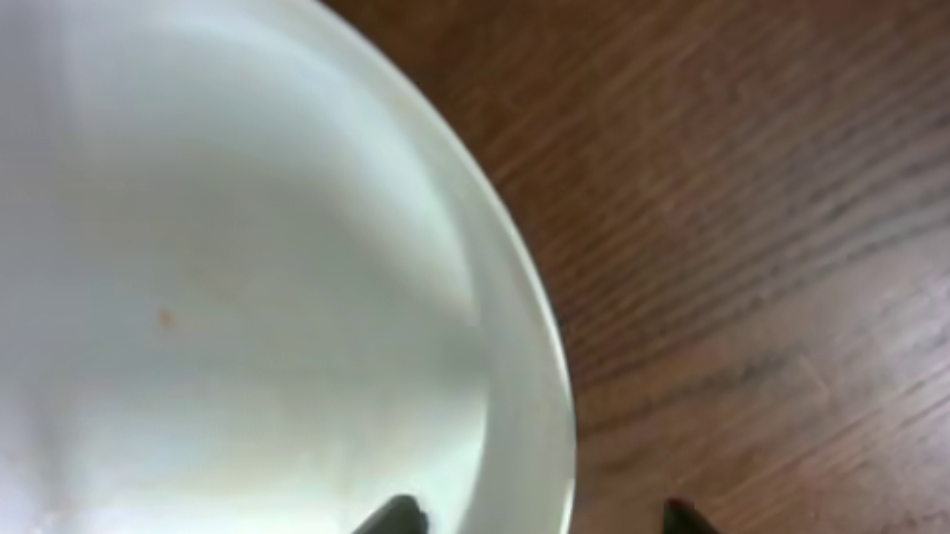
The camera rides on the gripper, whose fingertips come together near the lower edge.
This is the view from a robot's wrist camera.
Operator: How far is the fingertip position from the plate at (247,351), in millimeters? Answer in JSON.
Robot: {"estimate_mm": 76}
